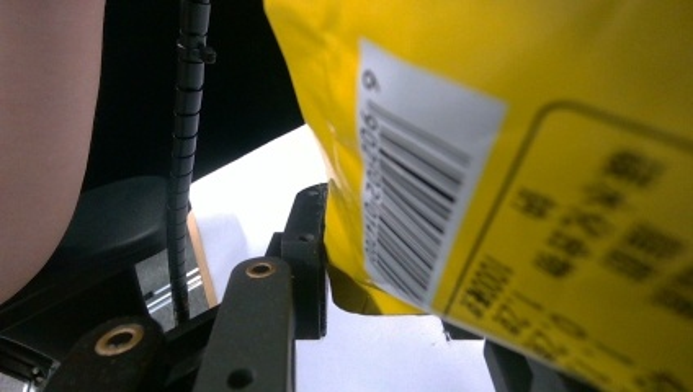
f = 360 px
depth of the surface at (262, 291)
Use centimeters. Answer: 7.1cm
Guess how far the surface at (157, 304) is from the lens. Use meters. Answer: 1.134m
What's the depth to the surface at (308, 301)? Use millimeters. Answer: 89mm
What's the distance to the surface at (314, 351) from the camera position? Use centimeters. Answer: 21.0cm
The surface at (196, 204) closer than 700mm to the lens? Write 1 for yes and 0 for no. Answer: 1
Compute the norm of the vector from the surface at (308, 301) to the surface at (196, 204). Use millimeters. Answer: 294mm
